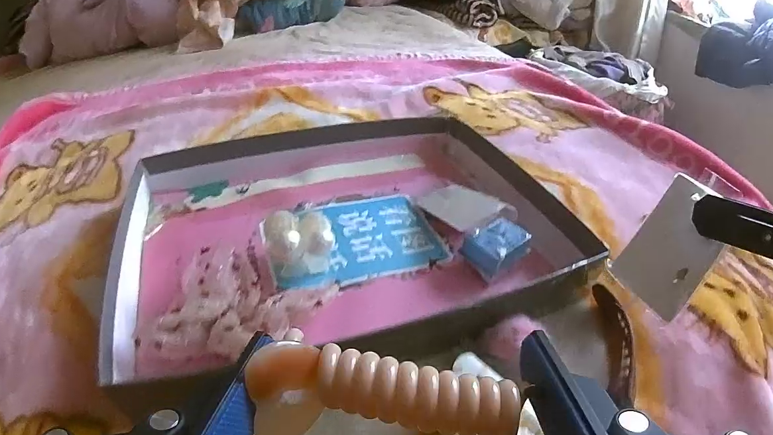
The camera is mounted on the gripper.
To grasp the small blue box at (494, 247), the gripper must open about 3.2 centimetres.
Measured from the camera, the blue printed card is 29.3 centimetres away.
